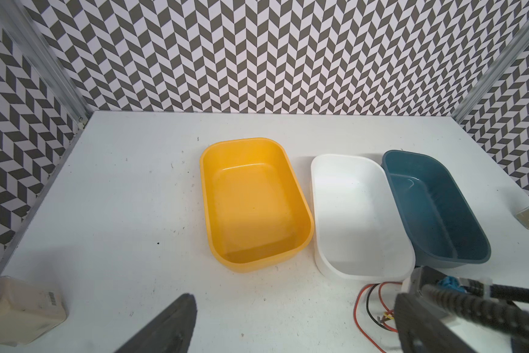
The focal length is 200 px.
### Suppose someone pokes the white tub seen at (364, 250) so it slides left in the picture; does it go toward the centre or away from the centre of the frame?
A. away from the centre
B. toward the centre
B

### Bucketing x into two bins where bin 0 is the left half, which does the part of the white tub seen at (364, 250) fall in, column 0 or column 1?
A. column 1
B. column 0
A

